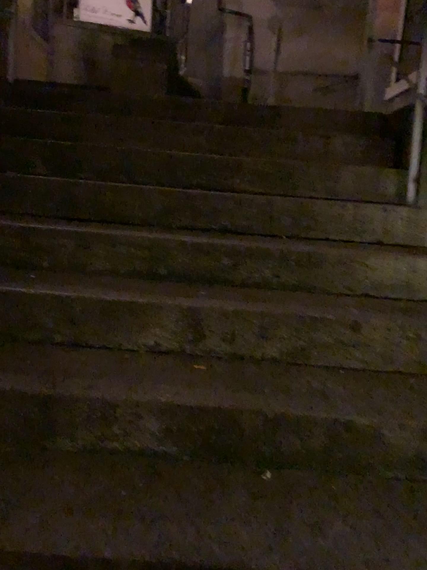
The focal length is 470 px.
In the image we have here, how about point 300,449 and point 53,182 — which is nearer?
point 300,449

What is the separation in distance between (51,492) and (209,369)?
0.52 meters

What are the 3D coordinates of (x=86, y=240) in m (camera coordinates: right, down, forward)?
(-0.47, -0.14, 1.75)

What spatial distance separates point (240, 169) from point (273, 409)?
55.3 inches

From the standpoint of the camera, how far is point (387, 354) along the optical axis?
1.47 metres

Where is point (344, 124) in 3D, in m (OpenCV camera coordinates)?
(0.81, -0.94, 2.88)

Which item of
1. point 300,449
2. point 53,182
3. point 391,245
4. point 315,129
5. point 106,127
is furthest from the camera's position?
point 315,129

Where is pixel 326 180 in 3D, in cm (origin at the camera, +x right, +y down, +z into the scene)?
(57, -49, 234)

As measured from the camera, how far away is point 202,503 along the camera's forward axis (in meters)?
1.05

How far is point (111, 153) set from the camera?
2.36 metres

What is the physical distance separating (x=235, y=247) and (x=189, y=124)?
1.22 m

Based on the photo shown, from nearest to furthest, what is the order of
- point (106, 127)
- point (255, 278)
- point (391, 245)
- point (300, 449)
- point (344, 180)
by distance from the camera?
point (300, 449), point (255, 278), point (391, 245), point (344, 180), point (106, 127)

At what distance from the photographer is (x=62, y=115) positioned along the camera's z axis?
2.69 meters

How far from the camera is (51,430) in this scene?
120 cm

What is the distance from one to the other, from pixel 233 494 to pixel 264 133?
205 cm

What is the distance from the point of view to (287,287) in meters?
1.70

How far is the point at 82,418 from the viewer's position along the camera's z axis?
119 cm

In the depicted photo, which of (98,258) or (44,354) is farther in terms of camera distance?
(98,258)

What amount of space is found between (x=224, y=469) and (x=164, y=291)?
24.2 inches

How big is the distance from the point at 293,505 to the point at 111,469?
436 mm

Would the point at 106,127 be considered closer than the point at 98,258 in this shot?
No

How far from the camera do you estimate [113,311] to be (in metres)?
1.47

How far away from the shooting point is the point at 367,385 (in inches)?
53.7
